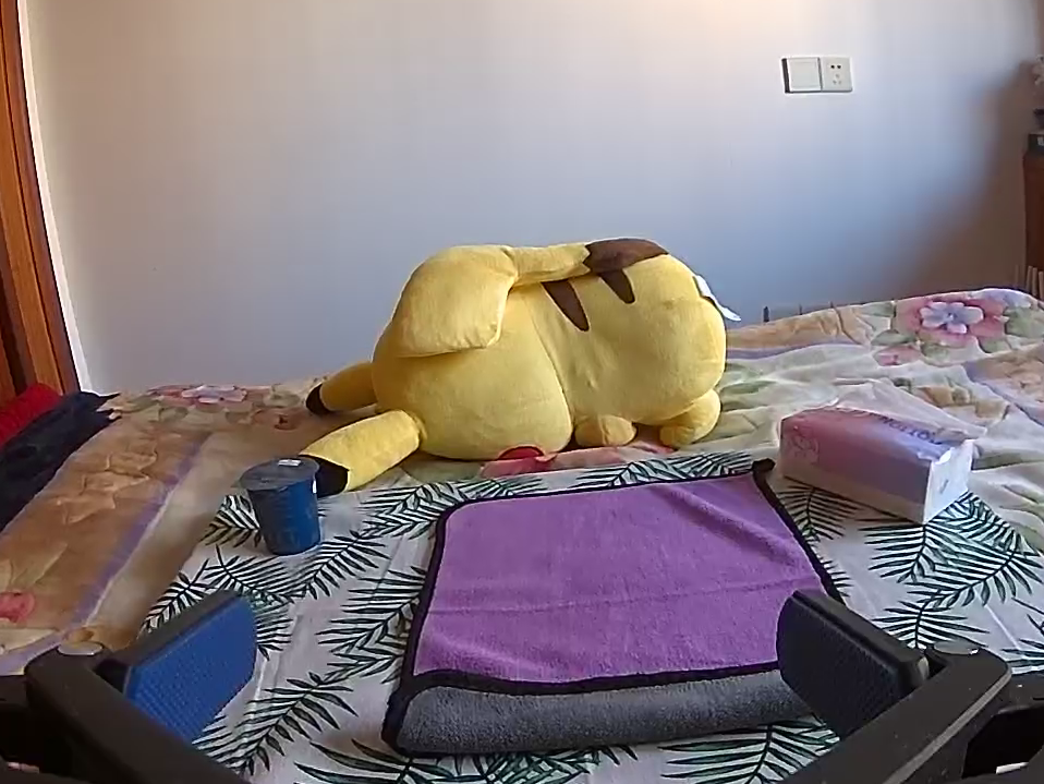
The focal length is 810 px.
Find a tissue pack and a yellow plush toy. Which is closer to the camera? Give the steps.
Tissue pack: at (881, 462), depth ≈ 59.9 cm
Yellow plush toy: at (548, 353), depth ≈ 83.6 cm
Depths: 59.9 < 83.6
Closer to the camera: tissue pack
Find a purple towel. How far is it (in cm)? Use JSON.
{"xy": [614, 582], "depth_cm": 55.2}
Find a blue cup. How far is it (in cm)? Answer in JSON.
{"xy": [287, 506], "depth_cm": 63.2}
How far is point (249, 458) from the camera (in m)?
0.887
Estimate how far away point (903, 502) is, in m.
0.587
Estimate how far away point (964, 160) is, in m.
1.715
